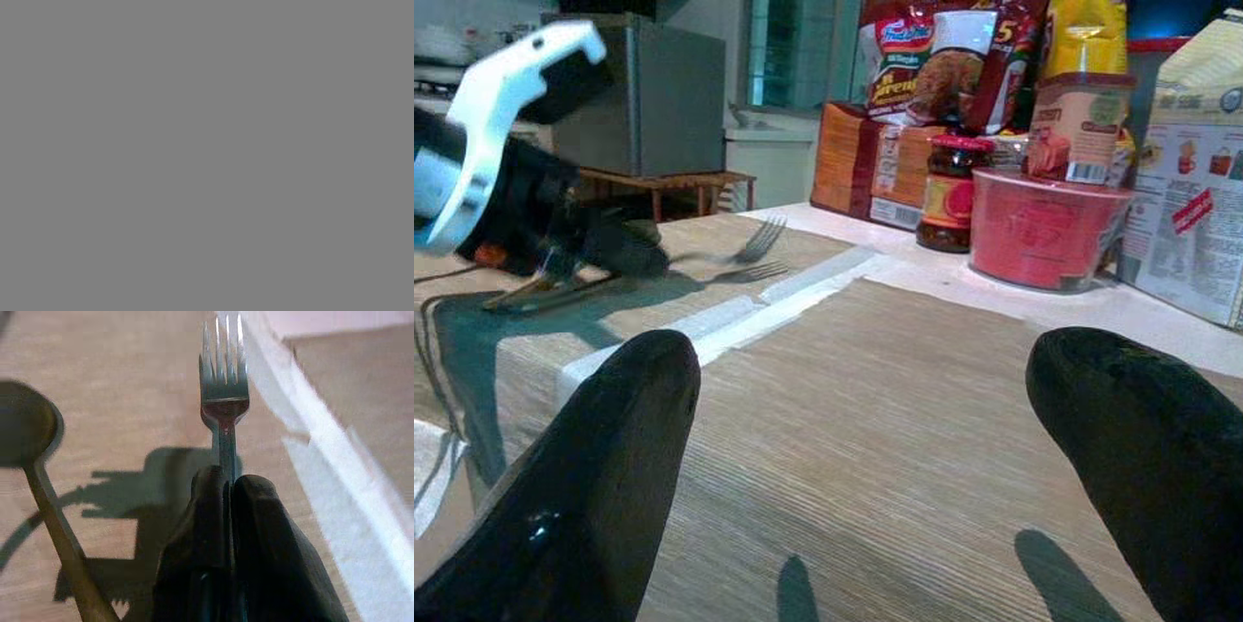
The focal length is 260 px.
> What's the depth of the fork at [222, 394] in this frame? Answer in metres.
~0.165m
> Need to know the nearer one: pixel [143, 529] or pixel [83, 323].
Pixel [143, 529]
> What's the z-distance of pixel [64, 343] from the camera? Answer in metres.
~0.206m
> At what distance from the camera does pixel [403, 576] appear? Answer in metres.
~0.111m
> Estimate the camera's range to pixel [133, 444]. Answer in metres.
~0.149m
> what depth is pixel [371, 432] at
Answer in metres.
~0.155m
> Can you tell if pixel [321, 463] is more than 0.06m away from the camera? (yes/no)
Yes
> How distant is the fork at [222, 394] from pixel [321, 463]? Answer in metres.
~0.072m
